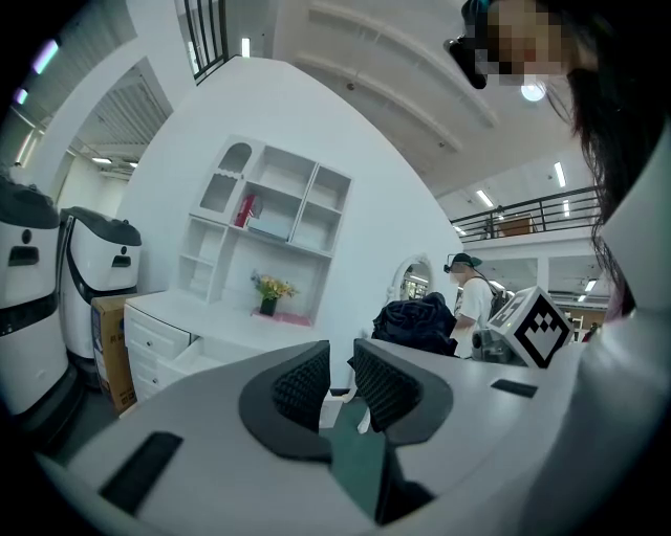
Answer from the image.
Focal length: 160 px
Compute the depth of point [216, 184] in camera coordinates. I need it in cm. About 85.2 cm.
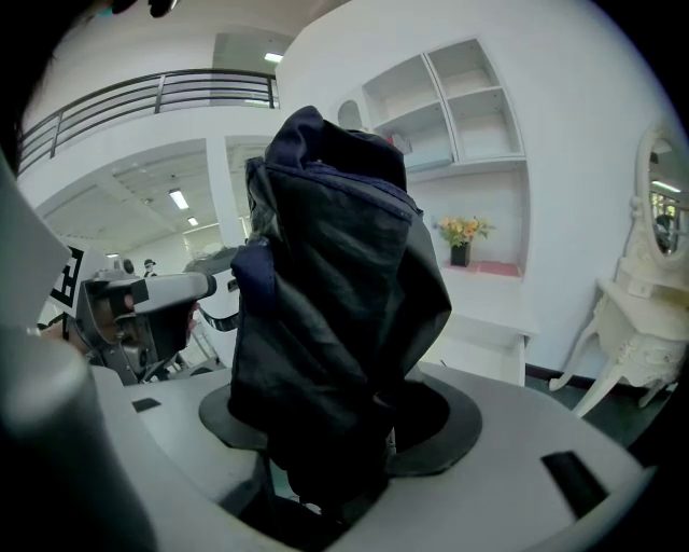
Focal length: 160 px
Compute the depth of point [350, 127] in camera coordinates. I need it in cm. About 87.2 cm.
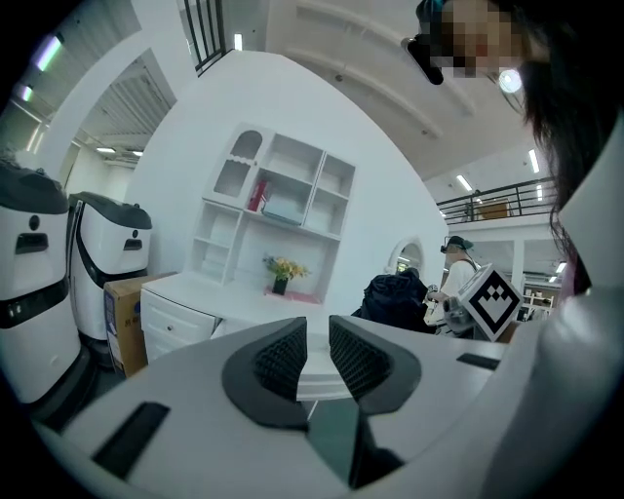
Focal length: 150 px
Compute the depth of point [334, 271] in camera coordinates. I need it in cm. About 104.0 cm.
